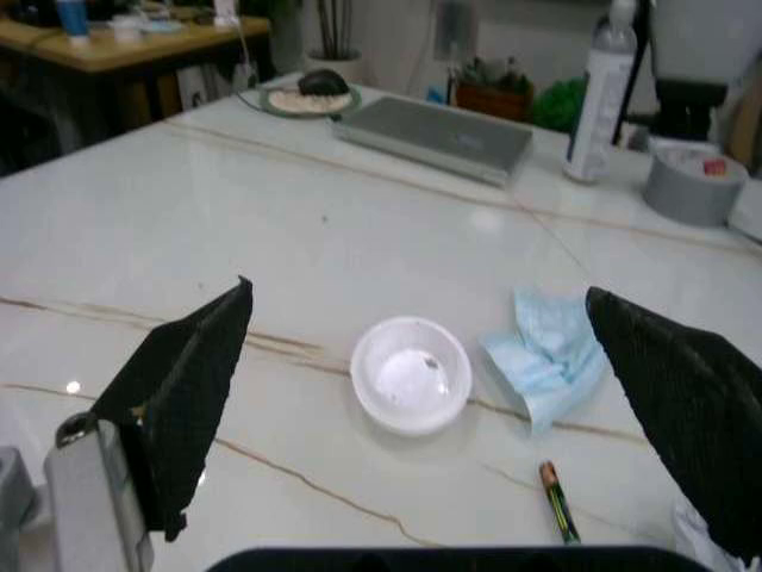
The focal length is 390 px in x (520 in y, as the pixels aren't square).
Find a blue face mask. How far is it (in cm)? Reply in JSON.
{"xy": [551, 362], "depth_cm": 30.5}
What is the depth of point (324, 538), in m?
0.234
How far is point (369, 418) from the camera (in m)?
0.291
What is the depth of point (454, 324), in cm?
36.0
